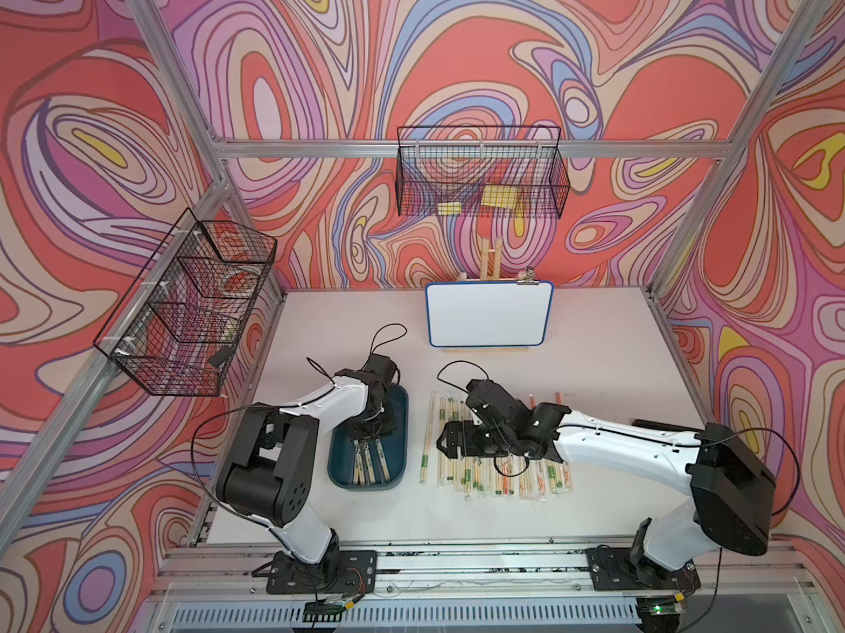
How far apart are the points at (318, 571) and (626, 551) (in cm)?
56.9
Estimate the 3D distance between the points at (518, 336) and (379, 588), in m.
0.624
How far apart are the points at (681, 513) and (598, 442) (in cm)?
17.1
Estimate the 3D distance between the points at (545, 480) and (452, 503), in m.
0.208
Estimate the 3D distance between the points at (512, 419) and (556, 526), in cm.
34.6
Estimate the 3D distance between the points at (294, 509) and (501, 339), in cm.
66.4
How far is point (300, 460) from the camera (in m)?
0.469
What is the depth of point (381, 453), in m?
0.894
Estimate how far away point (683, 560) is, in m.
0.591
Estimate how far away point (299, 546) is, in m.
0.577
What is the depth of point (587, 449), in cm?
53.8
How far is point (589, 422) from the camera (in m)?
0.561
